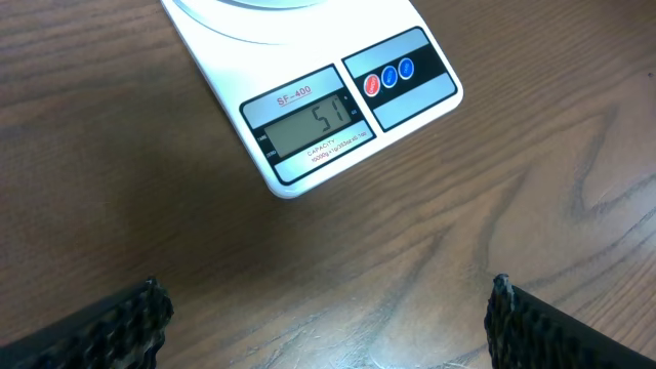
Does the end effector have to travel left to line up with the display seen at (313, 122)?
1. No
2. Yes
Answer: 2.
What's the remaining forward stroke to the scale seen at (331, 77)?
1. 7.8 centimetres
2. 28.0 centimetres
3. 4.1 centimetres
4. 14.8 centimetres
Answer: 4.
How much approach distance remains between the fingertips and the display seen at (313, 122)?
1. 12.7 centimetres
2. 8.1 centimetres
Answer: 1.
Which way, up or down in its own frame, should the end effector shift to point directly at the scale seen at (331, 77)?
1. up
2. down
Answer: 1.
